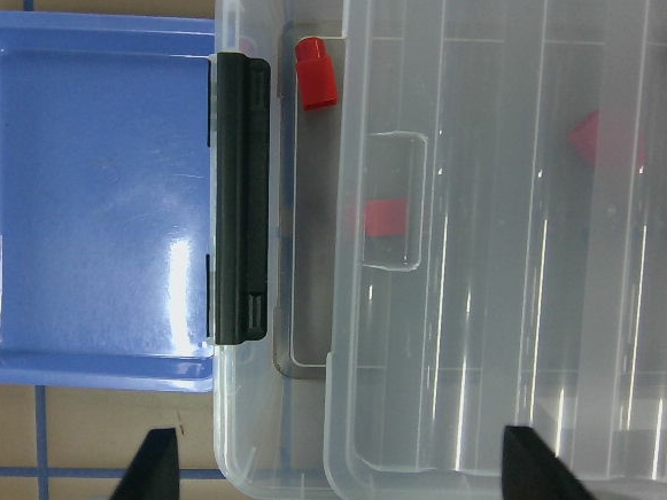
In the left-right direction, the lid at (82,154) is displaced from the claw by 0.218 m left.
The gripper, to aim squarely at the lid at (82,154), must move in the image up.
Along where the gripper points, the separation between its tips and the lid at (82,154) is 0.347 m.
